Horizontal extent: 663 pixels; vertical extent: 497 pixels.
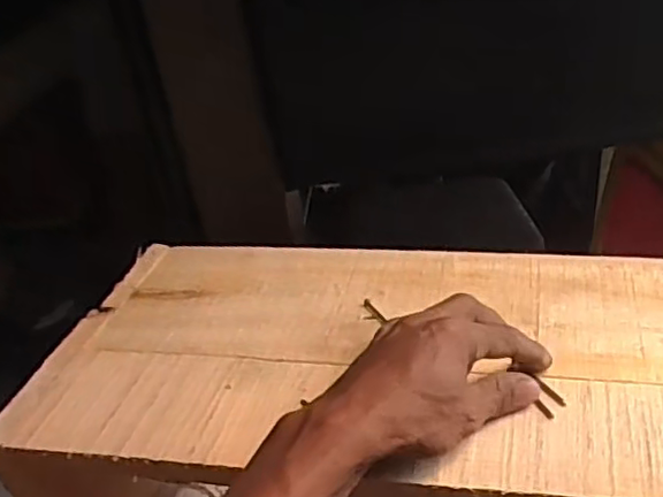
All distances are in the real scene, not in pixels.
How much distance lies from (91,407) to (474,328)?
0.250 metres

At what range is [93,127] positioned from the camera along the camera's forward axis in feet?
4.150

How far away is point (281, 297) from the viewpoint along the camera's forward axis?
547 mm

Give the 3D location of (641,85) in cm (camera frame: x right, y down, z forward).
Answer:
(30.8, -15.7, 71.2)

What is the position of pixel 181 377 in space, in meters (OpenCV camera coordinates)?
(-0.099, 0.089, 0.476)

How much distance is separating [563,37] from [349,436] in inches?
19.65

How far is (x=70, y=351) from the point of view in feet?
1.690

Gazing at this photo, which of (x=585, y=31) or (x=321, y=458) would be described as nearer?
(x=321, y=458)

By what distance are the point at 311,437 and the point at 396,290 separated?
0.215 metres

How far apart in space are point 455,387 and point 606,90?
1.518 ft

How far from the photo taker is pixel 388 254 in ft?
1.895

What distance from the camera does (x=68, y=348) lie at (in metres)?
0.519

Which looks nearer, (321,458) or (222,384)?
(321,458)

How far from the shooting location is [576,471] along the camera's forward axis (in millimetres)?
363

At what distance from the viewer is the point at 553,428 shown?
0.393 meters

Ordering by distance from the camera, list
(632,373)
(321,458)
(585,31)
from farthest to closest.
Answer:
(585,31), (632,373), (321,458)

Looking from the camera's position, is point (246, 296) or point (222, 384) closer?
point (222, 384)

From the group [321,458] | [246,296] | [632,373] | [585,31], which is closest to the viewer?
[321,458]

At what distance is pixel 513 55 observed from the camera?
2.236 ft

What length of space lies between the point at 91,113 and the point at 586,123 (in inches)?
34.21

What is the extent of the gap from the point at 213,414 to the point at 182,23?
963 mm

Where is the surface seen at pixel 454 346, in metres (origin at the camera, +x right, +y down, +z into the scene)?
(0.067, 0.054, 0.377)

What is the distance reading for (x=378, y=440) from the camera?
1.106 ft
